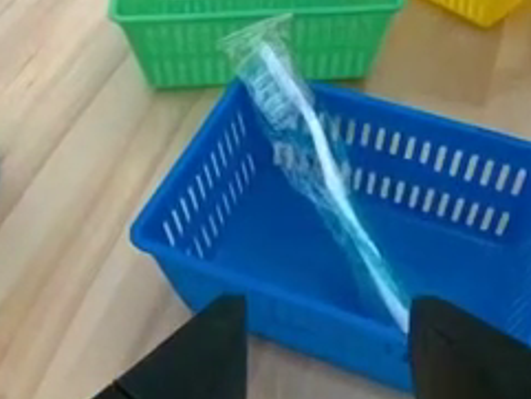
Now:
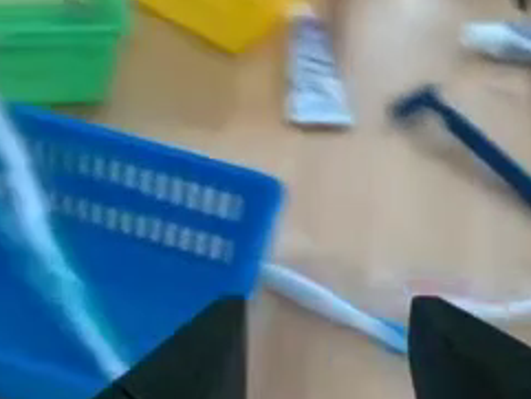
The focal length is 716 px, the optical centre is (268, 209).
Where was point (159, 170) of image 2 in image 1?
[448, 144]
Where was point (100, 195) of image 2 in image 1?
[384, 166]
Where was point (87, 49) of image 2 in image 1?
[360, 27]
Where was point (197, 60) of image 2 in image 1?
[451, 35]
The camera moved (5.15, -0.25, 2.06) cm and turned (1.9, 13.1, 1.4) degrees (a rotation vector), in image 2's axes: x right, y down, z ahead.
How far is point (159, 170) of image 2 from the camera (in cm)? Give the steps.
Match in image 1: (448, 144)
Lens distortion: small
With the camera's turn undone = (448, 144) rotated by (-1.9, -13.1, -1.4) degrees = (279, 167)
Parallax in x = 279 − 159 = 120 px
Pixels from centre = 279 − 268 = 11 px
Depth = (focal length × move right − pixels from centre × move ahead) / parallax = (716 × 5.15 − 11 × 2.06) / 120 = (3687.4 − 22.66) / 120 = 3664.74 / 120 = 30.5 cm
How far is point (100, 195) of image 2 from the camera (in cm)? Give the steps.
Match in image 1: (384, 166)
Lens distortion: small
With the camera's turn undone = (384, 166) rotated by (-1.9, -13.1, -1.4) degrees = (218, 189)
Parallax in x = 218 − 100 = 118 px
Pixels from centre = 218 − 268 = -50 px
Depth = (focal length × move right − pixels from centre × move ahead) / parallax = (716 × 5.15 − (-50) × 2.06) / 118 = (3687.4 − (-103)) / 118 = 3790.4 / 118 = 32.1 cm
